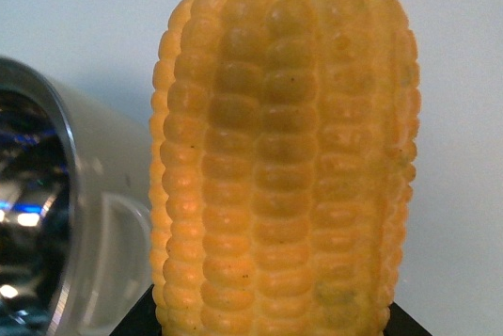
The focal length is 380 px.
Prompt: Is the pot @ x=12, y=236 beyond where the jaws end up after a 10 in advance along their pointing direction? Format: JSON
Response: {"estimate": false}

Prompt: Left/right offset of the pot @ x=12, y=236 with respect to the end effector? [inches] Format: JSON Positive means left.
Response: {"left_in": 7.8}

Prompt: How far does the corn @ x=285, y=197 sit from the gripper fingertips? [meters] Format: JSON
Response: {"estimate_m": 0.044}

